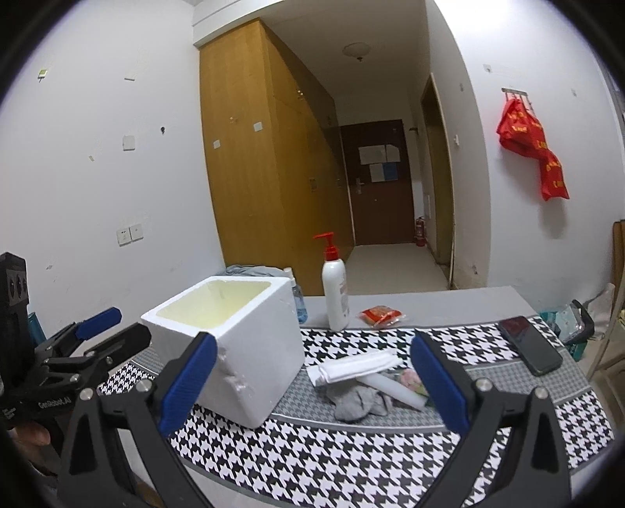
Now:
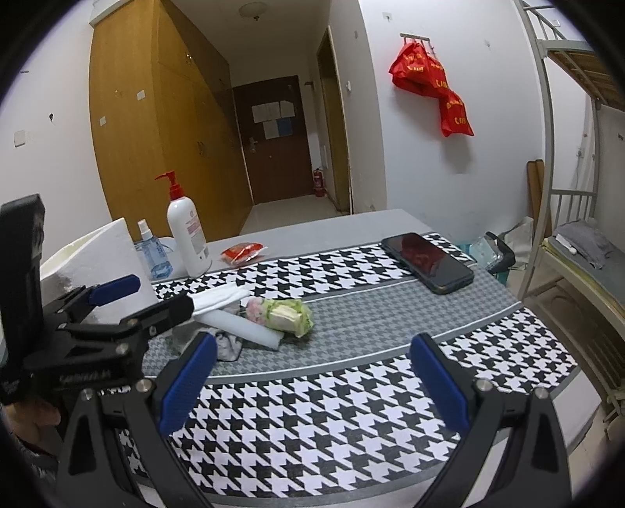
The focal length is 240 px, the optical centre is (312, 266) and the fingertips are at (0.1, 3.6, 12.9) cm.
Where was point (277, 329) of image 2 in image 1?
[424, 394]
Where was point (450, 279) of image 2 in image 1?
[545, 364]
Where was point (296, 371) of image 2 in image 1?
[434, 428]
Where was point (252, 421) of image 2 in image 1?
[399, 463]
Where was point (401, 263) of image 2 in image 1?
[512, 345]
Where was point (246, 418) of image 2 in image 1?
[395, 461]
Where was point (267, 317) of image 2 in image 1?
[420, 385]
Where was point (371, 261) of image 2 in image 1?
[489, 341]
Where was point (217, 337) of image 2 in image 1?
[373, 396]
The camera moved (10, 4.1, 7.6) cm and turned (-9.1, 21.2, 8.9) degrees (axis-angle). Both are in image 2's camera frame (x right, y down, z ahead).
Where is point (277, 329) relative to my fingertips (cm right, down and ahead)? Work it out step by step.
Same point in image 1: (424, 394)
Lens distortion: too large to triangulate
Estimated depth ≈ 24.9 cm
Right of the camera ≈ -3.8 cm
Down from the camera ≈ 6.8 cm
From the fingertips = (right, down, depth) − fingertips = (-3.8, 6.8, 24.9) − (0.1, 3.6, 12.9) = (-3.9, 3.2, 12.0) cm
If I closed now, would that point be between the fingertips? no
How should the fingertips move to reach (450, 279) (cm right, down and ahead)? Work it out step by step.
Same point in image 1: (545, 364)
Lens distortion: too large to triangulate
Estimated depth ≈ 28.2 cm
Right of the camera ≈ 18.4 cm
Down from the camera ≈ 1.8 cm
From the fingertips = (right, down, depth) − fingertips = (18.4, 1.8, 28.2) − (0.1, 3.6, 12.9) = (18.3, -1.8, 15.3) cm
If I closed now, would that point be between the fingertips? no
